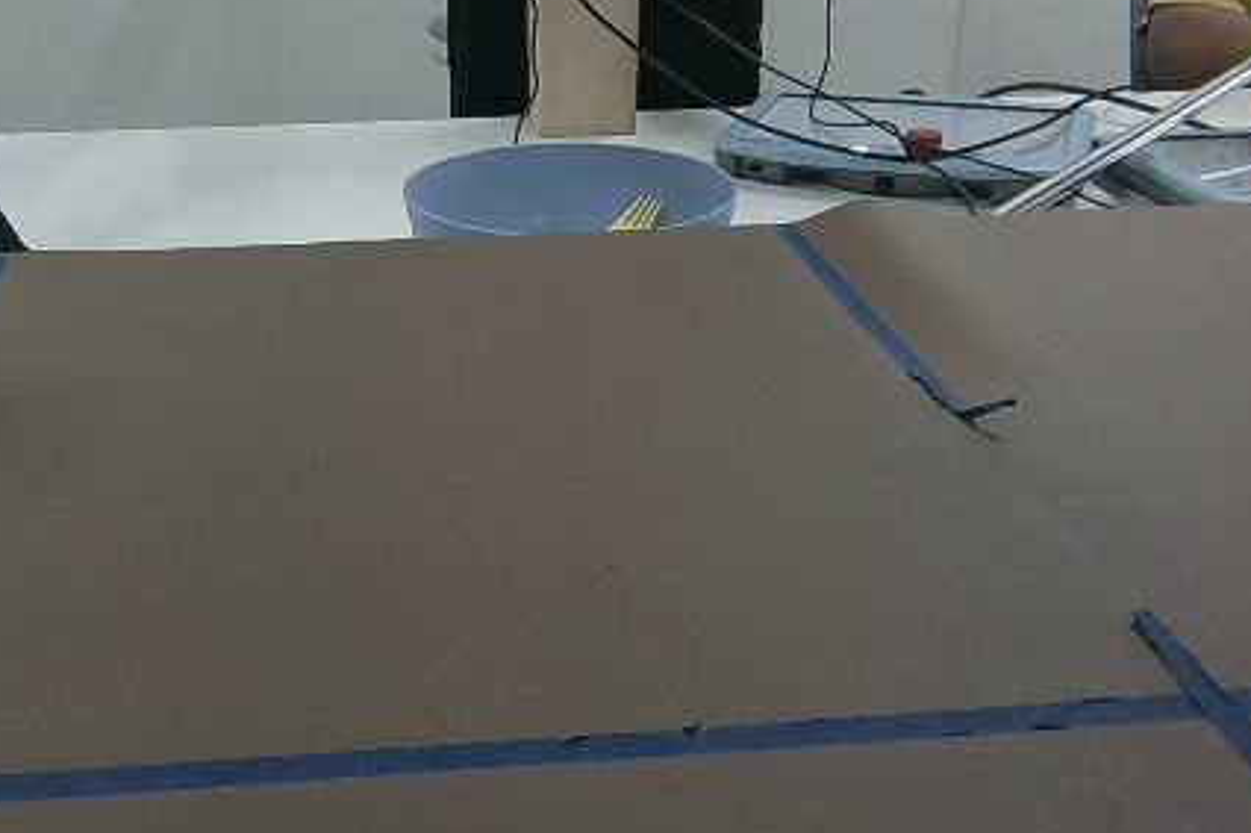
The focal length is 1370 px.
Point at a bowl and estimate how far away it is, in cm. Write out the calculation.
Pixel: (525, 189)
Edges: (404, 194), (730, 180)
Size in the image = √((730 − 404)² + (194 − 180)²) = 326 px
True size ≈ 19.6 cm
Distance from the camera = focal length × true size ÷ size in the image = 1370 × 19.6 ÷ 326 = 82.4 cm
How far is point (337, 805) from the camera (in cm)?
32.1
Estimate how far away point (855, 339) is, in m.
0.573
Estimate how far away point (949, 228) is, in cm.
70.4
